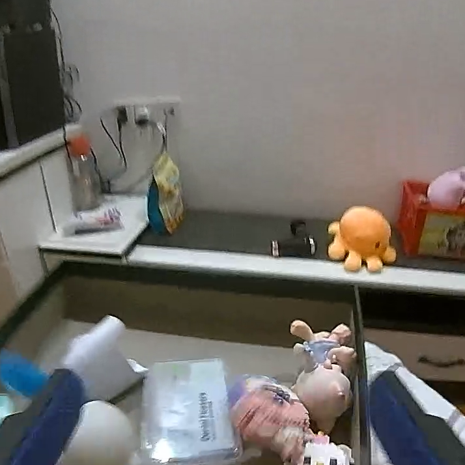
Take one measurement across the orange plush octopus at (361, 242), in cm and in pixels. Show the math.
Real size: about 16.5 cm
Opposite edges: (360, 269), (364, 206)
Size in the image = sqrt((364 - 360)^2 + (269 - 206)^2) = 63 px
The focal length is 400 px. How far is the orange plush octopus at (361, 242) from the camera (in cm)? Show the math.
Distance = focal length * real size / size in the image = 400 * 16.5 / 63 = 104.8 cm
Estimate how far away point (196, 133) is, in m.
1.244
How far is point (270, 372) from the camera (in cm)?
31.1
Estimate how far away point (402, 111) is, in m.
1.056
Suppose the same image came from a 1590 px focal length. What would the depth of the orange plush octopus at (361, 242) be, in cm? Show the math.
Distance = focal length * real size / size in the image = 1590 * 16.5 / 63 = 416.4 cm
